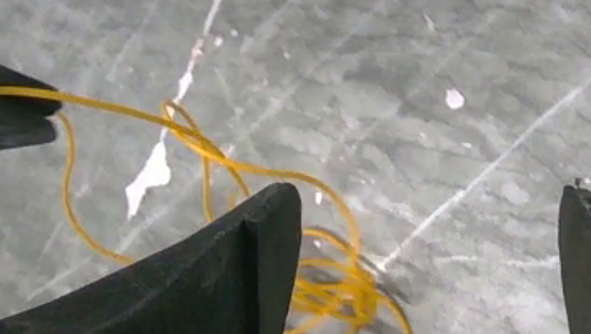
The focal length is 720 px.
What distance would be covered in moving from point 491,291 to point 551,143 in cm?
5.6

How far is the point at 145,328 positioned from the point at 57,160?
1.005 feet

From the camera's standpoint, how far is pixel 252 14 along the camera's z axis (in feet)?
1.000

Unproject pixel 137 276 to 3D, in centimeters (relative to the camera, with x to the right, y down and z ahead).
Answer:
(-2.0, 1.5, 10.6)

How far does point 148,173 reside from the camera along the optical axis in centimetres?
34.2

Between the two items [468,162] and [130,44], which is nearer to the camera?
[468,162]

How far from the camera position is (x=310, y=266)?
0.291 metres

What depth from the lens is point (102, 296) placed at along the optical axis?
98 millimetres

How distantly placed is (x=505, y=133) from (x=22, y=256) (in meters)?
0.259

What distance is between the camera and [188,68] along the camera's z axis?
32.6 centimetres

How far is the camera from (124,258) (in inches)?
13.81

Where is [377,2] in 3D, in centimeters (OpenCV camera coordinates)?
(3.1, -6.2, 26.9)

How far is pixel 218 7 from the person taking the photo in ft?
1.035

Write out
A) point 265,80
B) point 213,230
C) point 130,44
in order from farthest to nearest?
point 130,44 > point 265,80 > point 213,230

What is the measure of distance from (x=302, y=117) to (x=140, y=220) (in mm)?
98

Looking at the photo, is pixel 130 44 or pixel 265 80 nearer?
pixel 265 80

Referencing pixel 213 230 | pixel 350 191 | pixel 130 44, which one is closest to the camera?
pixel 213 230

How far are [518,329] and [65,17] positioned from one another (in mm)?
259

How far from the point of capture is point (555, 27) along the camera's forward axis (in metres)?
0.228

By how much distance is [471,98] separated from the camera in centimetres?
24.7

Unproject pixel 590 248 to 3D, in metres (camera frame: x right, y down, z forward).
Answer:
(0.046, 0.013, 0.108)

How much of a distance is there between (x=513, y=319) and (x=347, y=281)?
0.067m
